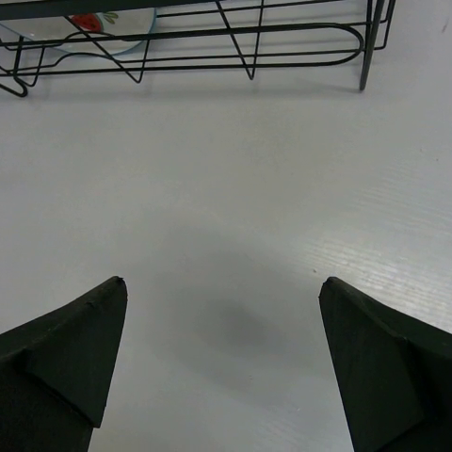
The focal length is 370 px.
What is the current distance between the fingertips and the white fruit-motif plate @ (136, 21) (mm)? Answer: 372
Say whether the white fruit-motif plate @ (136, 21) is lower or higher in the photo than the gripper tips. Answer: higher
